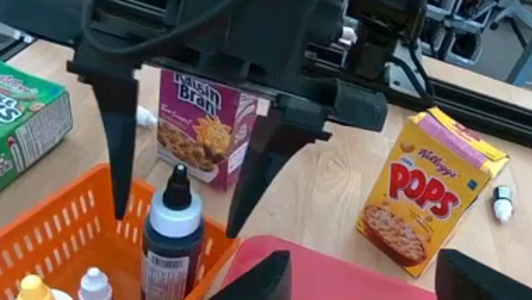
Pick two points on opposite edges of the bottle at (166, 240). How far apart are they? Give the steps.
Real size ≈ 3.2 cm
Endpoints: (143, 239), (202, 242)
Size in the image = √((202 - 143)² + (242 - 239)²) = 59 px
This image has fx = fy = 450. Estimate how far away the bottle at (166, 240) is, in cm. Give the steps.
Distance from the camera = focal length × real size / size in the image = 450 × 3.2 / 59 = 24.4 cm
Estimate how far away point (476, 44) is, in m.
2.138
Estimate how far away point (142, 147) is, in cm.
41.0
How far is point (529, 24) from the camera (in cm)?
359.1
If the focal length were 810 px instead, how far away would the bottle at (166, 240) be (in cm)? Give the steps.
Distance from the camera = focal length × real size / size in the image = 810 × 3.2 / 59 = 43.9 cm
